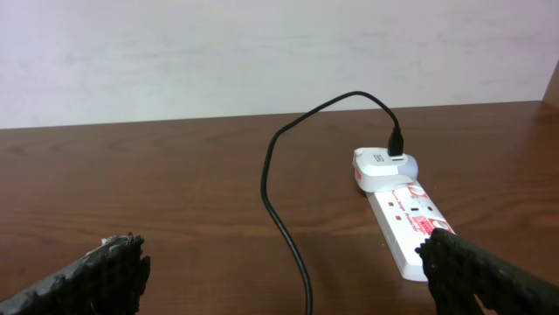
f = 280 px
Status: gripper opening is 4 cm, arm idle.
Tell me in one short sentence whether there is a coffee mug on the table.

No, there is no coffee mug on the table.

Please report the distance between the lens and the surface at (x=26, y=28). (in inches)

I'd estimate 21.0 inches.

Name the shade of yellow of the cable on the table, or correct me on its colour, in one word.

Black

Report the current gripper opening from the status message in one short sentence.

The gripper opening is 4 cm.

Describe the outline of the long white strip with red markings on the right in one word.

Rectangular

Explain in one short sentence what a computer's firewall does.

A firewall filters network traffic to block unwanted connections.

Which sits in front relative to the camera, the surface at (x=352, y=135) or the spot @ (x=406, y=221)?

The spot @ (x=406, y=221) is the nearer one.

